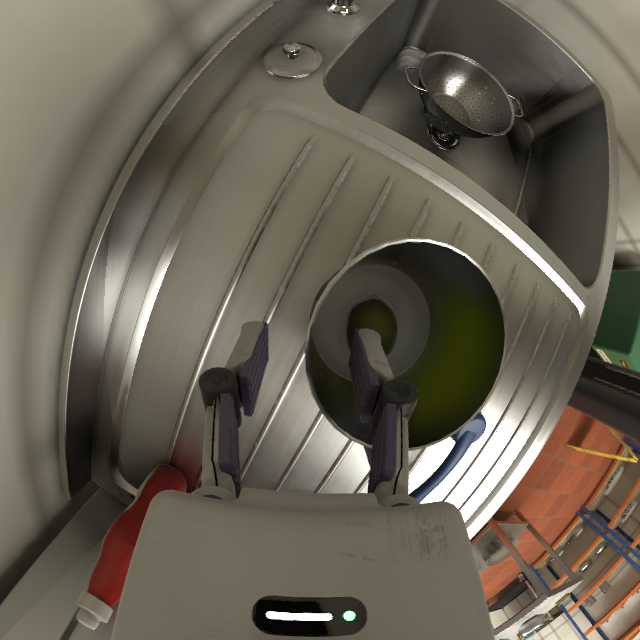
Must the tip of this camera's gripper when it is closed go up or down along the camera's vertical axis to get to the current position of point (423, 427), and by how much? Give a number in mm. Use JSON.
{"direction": "down", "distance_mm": 46}

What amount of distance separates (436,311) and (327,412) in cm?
13.2

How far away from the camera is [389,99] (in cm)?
48.3

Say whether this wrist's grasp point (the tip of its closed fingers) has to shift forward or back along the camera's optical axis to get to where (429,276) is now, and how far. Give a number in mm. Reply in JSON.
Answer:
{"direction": "forward", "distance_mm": 51}

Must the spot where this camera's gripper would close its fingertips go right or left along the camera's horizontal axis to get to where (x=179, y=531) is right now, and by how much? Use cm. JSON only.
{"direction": "left", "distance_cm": 2.2}

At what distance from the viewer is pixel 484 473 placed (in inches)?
11.74

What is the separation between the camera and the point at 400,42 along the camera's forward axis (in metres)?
0.41

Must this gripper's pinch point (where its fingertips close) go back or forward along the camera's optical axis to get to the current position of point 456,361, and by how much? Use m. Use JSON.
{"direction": "forward", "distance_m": 0.041}

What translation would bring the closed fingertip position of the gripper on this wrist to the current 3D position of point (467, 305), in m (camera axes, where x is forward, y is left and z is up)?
(0.025, -0.101, 0.029)

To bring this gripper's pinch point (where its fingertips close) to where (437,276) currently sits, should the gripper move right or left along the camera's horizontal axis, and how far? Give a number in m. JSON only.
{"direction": "right", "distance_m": 0.085}

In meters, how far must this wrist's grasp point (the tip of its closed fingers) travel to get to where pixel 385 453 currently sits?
0.07

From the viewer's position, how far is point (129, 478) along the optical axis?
27.5cm

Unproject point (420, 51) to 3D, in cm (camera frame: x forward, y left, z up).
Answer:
(46.1, -27.7, 73.9)

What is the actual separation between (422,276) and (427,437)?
116mm

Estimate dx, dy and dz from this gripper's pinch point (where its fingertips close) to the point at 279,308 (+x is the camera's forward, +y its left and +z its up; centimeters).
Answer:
(12.3, 3.3, 3.1)

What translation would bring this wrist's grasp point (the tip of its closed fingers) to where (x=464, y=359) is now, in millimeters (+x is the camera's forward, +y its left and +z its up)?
(32, -103, -7)

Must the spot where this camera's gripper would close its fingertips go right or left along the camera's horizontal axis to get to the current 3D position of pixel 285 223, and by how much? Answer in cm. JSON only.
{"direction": "left", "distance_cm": 2.7}

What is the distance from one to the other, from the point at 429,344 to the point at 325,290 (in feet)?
0.46

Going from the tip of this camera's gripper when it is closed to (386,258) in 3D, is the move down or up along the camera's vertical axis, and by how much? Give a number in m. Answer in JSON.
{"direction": "up", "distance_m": 0.063}

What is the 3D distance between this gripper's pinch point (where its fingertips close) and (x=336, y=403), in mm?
41
